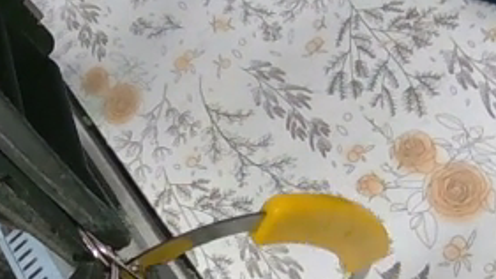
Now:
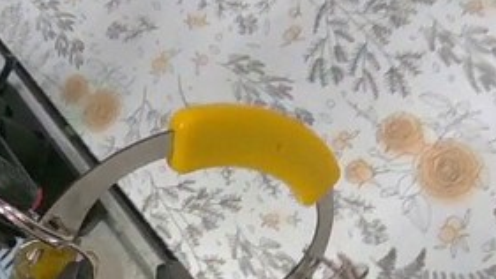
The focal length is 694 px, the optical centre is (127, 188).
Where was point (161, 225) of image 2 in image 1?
[172, 220]
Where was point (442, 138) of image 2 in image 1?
[453, 159]
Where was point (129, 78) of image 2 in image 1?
[151, 75]
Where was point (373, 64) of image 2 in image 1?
[392, 81]
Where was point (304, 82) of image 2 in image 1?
[323, 93]
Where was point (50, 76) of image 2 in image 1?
[71, 66]
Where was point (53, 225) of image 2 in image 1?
moved
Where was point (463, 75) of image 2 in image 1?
[479, 99]
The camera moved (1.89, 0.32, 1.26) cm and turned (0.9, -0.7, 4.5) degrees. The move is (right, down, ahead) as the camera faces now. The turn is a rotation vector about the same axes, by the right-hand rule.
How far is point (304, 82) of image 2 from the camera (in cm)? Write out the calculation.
In image 1: (323, 93)
Lens distortion: small
Without the rotation = (323, 93) rotated by (-0.9, 0.7, -4.5) degrees = (324, 88)
Parallax in x = 324 - 304 = 20 px
Pixels from centre = 324 - 127 = 197 px
Depth = (focal length * move right - pixels from centre * move ahead) / parallax = (694 * 1.89 - 197 * 1.26) / 20 = (1311.66 - 248.22) / 20 = 1063.44 / 20 = 53.2 cm
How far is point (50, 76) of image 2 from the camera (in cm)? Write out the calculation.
In image 1: (71, 66)
Lens distortion: small
Without the rotation = (71, 66) rotated by (-0.9, 0.7, -4.5) degrees = (71, 82)
Parallax in x = 71 - 50 = 21 px
Pixels from centre = 71 - 127 = -56 px
Depth = (focal length * move right - pixels from centre * move ahead) / parallax = (694 * 1.89 - (-56) * 1.26) / 21 = (1311.66 - (-70.56)) / 21 = 1382.22 / 21 = 65.8 cm
